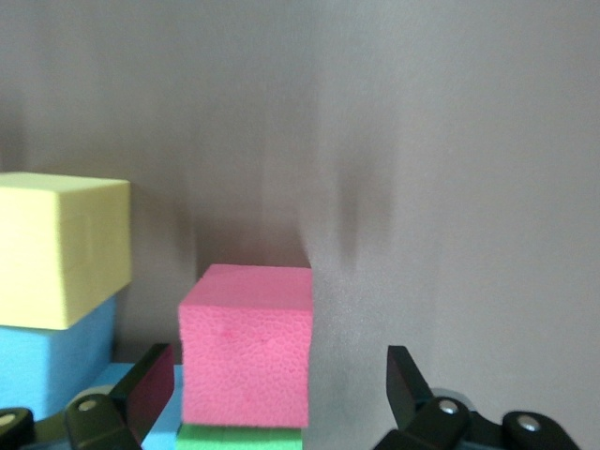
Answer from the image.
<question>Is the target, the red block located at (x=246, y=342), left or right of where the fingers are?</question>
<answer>left</answer>
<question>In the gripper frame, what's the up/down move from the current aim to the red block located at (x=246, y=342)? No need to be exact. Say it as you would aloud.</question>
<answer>up by two centimetres</answer>
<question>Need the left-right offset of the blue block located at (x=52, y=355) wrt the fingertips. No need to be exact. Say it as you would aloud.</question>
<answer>left by ten centimetres</answer>
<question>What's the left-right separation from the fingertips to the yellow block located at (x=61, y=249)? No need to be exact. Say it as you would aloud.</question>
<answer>left by nine centimetres</answer>
